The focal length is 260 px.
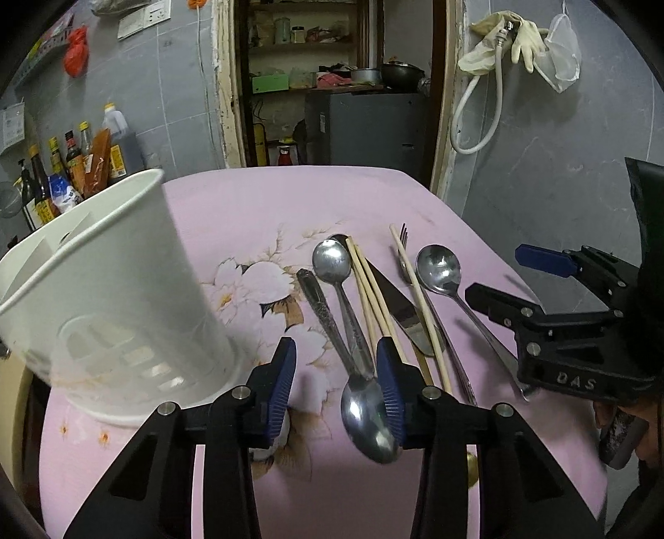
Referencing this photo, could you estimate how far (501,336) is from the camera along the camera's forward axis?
167 millimetres

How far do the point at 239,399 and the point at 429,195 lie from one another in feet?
1.184

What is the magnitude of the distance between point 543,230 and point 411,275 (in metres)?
0.655

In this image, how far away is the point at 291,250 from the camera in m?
0.245

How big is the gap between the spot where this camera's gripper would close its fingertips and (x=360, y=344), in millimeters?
47

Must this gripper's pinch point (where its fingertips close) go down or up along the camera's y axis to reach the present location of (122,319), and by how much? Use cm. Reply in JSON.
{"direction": "up", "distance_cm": 2.1}

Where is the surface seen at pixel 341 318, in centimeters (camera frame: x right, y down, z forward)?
(0.6, 2.9, 19.0)

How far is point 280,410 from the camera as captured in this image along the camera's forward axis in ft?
0.266

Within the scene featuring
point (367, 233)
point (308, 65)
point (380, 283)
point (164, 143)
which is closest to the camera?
point (380, 283)

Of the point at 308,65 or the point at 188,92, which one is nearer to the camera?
the point at 188,92

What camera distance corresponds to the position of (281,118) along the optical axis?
1.614 metres

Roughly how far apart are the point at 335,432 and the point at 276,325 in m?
0.089

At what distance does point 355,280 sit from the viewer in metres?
0.218

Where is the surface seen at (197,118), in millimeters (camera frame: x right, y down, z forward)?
(-377, -447, 527)

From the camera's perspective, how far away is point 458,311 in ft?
0.618

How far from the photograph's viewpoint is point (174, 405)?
6.6 centimetres

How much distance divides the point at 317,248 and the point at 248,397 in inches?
6.93

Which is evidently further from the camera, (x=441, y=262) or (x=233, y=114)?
(x=233, y=114)

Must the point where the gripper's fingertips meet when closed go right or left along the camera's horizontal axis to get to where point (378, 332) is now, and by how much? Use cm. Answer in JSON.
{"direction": "right", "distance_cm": 3.2}

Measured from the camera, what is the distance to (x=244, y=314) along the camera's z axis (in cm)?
18.8

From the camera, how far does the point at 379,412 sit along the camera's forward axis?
0.426ft

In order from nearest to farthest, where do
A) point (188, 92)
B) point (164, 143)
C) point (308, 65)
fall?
point (188, 92), point (164, 143), point (308, 65)

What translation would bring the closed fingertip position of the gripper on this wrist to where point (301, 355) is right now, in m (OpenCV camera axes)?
(-0.022, 0.016, 0.035)

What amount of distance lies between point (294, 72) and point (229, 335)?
201.2cm

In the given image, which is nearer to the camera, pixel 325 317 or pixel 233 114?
pixel 325 317

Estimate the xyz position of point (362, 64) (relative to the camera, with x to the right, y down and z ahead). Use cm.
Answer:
(20.8, -154.7, 133.8)

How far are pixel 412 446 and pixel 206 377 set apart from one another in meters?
0.101
